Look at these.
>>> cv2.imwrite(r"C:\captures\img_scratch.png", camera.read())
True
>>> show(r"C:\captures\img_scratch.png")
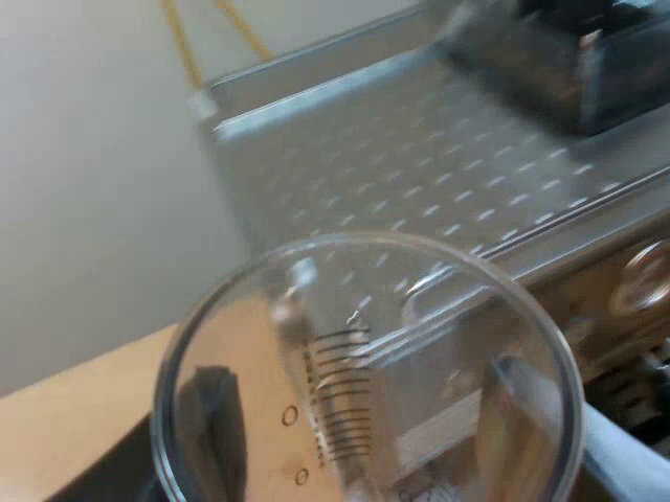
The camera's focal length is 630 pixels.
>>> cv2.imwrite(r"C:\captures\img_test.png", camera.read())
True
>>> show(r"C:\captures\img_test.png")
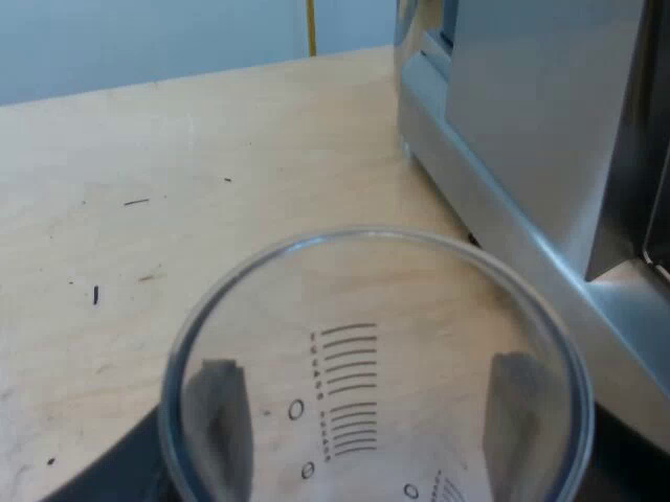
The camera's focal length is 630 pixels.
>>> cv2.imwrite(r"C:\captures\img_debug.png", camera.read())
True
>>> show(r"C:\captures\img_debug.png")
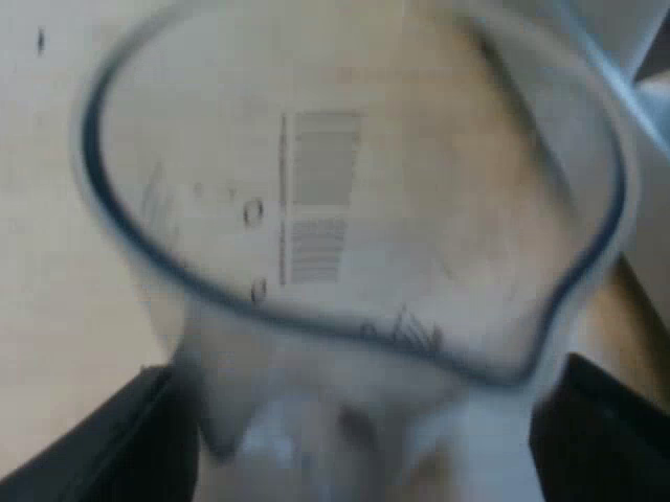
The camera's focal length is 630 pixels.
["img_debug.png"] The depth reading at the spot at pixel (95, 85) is 23 cm.
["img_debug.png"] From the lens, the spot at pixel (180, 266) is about 18 cm away.
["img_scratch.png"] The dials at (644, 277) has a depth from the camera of 29 cm.
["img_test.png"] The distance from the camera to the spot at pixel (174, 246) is 31 cm.
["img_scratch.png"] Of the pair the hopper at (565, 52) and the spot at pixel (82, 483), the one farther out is the hopper at (565, 52).
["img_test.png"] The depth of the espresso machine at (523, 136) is 22 cm.
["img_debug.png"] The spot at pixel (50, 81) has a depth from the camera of 23 cm.
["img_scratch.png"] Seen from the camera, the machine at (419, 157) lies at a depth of 32 cm.
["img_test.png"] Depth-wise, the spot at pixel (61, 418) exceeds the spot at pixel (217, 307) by 14 cm.
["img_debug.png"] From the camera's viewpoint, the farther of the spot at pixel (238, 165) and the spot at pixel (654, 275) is the spot at pixel (238, 165).
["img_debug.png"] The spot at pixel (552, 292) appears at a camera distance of 19 cm.
